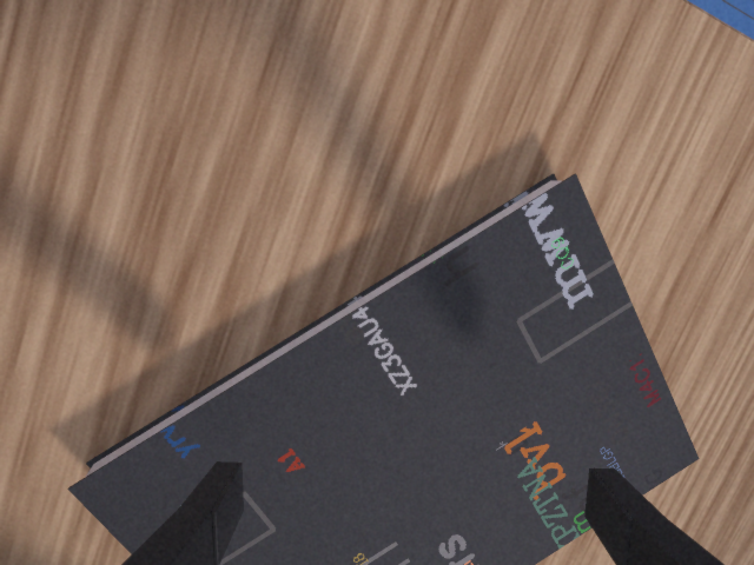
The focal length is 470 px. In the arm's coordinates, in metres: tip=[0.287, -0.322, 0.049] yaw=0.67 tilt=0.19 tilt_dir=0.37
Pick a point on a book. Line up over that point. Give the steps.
Book: pixel (425, 410)
Where the gripper would land: (391, 430)
Gap right in the picture ≈ 0.011 m
Gap up in the picture ≈ 0.006 m
Picture right, in the arm's axes = (cos(yaw), sin(yaw)) = (cos(0.67), sin(0.67)) = (0.784, 0.621)
Picture up, in the arm's axes = (-sin(yaw), cos(yaw)) = (-0.621, 0.784)
Move = gap right × picture right + gap up × picture up = 0.011 × (0.784, 0.621) + 0.006 × (-0.621, 0.784) = (0.005, 0.012) m
Goal = tip + move = (0.287, -0.322) + (0.005, 0.012) = (0.292, -0.310) m
Length of the move = √(0.005² + 0.012²) = 0.013 m
Lined up before moving (within 0.02 m)? 0.013 < 0.02, so yes
